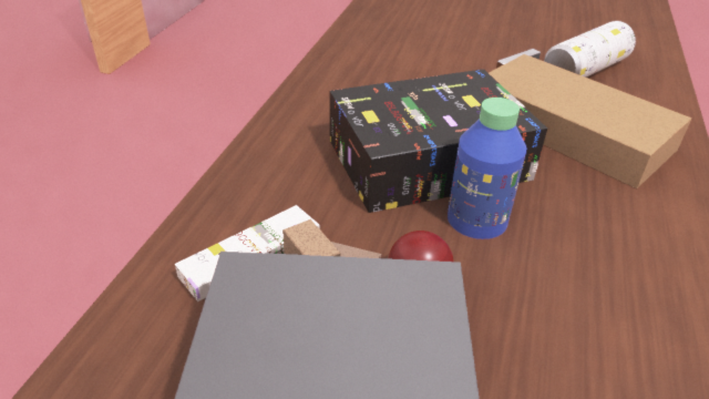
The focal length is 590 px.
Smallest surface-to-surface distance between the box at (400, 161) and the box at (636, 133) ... 8 mm
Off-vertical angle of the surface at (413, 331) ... 90 deg
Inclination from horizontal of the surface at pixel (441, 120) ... 0 deg
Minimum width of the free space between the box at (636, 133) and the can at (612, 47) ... 30 mm
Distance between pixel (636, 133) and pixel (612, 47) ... 213 mm
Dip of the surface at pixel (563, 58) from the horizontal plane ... 90 deg
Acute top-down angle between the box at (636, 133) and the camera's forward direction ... 46 deg
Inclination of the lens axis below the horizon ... 39 deg
